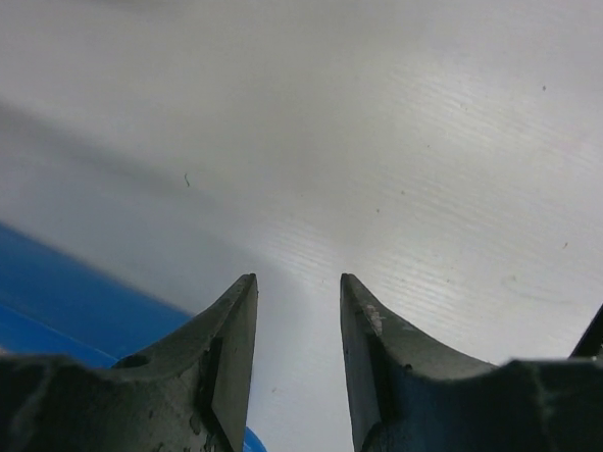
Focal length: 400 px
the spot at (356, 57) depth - 256 mm
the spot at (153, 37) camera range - 265 mm
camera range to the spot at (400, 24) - 250 mm
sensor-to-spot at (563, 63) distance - 246 mm
